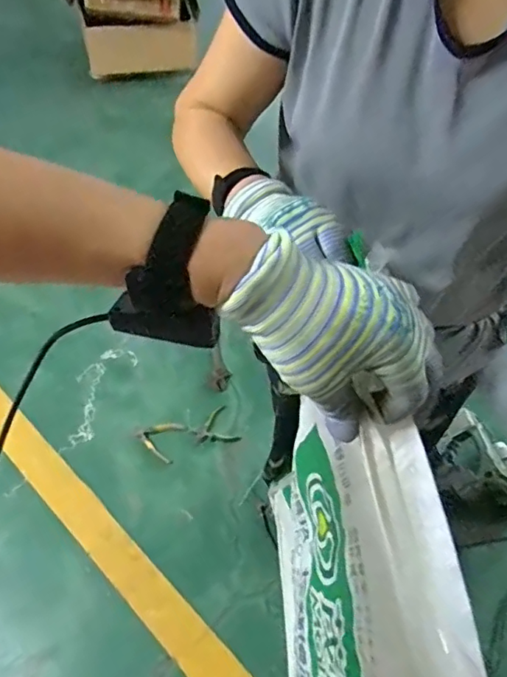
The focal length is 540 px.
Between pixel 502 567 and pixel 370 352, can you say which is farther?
pixel 502 567

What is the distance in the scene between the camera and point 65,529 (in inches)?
55.34

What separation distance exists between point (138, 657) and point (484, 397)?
3.720 feet

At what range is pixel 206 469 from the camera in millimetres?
1479

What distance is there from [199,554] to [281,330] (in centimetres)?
122.3

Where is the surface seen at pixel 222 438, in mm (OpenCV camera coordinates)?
(-86, 280, 1523)

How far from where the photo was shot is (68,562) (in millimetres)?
1378

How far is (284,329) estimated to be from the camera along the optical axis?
0.314m

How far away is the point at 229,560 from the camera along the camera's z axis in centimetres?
137.5

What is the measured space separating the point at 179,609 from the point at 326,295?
1.228 meters

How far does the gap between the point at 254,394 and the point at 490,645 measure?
863 millimetres

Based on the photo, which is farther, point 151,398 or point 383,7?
point 151,398

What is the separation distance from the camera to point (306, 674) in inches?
23.21

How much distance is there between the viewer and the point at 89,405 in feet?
5.212

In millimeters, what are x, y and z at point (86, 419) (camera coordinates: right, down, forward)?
(-482, 233, 1568)

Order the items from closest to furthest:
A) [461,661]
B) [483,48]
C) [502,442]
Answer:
[461,661] < [483,48] < [502,442]

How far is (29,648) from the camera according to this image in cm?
127.9

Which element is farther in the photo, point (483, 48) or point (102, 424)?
point (102, 424)

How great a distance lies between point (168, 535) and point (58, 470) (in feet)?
1.118

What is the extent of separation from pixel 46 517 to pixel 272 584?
1.994 feet

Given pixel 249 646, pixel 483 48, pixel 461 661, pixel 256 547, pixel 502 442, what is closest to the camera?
pixel 461 661

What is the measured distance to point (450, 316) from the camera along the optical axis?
62.6 cm

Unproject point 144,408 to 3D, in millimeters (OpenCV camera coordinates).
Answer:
(-321, 204, 1590)
